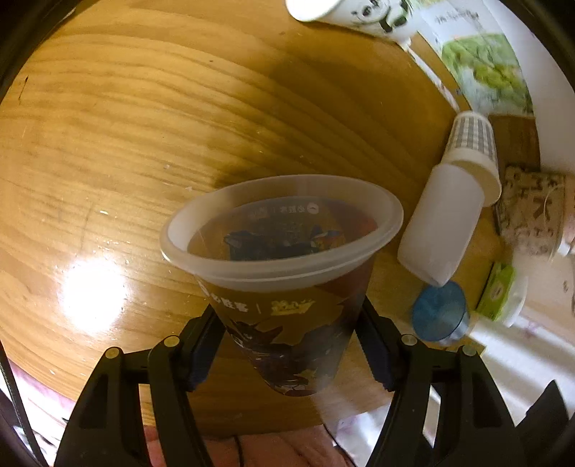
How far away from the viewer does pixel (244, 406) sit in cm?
In this image, the depth of pixel (244, 406) is roughly 17.5 centimeters.
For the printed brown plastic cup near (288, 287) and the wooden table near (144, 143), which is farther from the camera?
Between the printed brown plastic cup near (288, 287) and the wooden table near (144, 143), the greater distance from the camera belongs to the wooden table.
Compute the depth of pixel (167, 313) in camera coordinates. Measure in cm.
Pixel (167, 313) appears at a camera distance of 12.5 centimeters.
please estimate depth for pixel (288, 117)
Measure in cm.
Pixel (288, 117) lies at roughly 12.0 centimeters from the camera.
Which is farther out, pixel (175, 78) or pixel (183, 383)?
Of pixel (175, 78) and pixel (183, 383), the one farther from the camera is pixel (175, 78).
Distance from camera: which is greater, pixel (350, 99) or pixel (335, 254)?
Of pixel (350, 99) and pixel (335, 254), the one sitting further away is pixel (350, 99).
